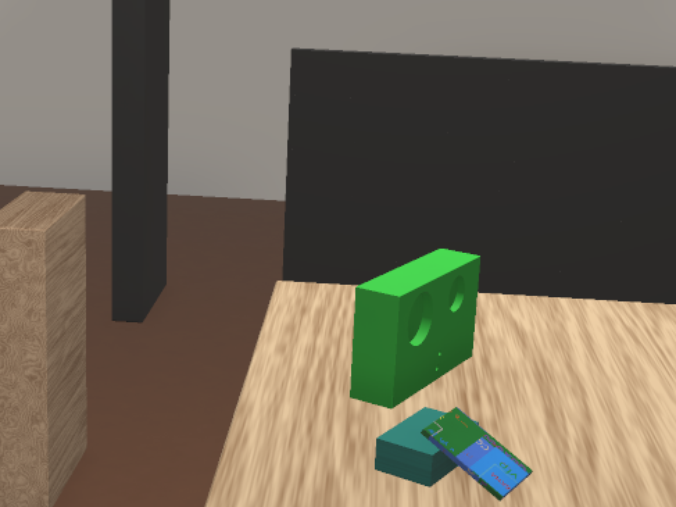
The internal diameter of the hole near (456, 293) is 35 mm.
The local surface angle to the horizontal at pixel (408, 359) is 90°.
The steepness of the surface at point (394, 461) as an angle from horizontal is 90°.
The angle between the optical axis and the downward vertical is 75°.
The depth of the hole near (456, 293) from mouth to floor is 8 mm.
